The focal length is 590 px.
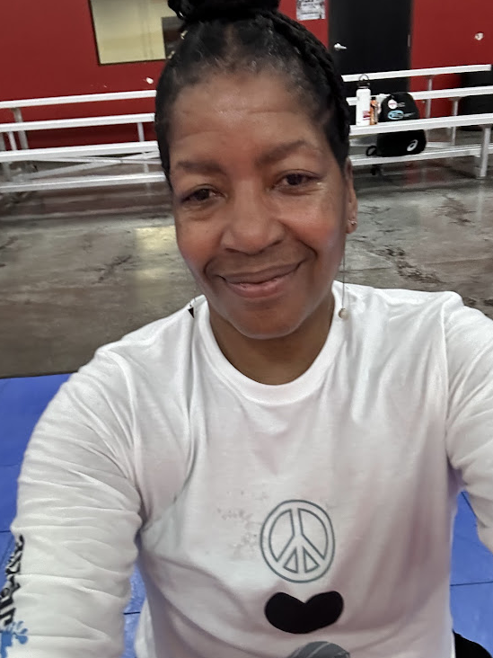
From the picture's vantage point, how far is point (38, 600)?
698 millimetres

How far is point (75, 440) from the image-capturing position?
0.81 metres

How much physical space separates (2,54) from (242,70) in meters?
8.25

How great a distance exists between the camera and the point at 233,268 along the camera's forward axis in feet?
2.87

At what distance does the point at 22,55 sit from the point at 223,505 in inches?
330

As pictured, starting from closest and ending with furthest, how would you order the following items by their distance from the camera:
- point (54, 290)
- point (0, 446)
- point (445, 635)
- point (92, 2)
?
point (445, 635), point (0, 446), point (54, 290), point (92, 2)

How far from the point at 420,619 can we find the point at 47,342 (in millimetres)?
2806

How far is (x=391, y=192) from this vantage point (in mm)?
5814

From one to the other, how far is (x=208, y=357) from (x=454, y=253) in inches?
147

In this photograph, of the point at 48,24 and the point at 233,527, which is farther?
the point at 48,24

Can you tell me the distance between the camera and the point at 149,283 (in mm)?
4094

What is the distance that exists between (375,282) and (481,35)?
606 cm

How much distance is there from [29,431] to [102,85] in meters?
6.67

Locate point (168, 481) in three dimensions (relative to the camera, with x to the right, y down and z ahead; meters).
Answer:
(-0.11, 0.22, 0.86)

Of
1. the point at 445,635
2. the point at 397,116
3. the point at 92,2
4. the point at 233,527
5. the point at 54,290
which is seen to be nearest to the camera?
the point at 233,527

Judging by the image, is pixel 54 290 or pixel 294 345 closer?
pixel 294 345

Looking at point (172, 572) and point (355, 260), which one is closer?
point (172, 572)

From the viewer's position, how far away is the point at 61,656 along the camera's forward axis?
0.68 meters

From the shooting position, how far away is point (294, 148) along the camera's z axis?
0.84 m

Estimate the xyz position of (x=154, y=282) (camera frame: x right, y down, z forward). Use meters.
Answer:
(-0.63, -0.32, 4.11)

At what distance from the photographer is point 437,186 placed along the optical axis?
590 centimetres

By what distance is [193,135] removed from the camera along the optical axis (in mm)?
836

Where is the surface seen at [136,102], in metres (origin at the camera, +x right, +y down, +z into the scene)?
(-1.45, -3.01, 7.88)
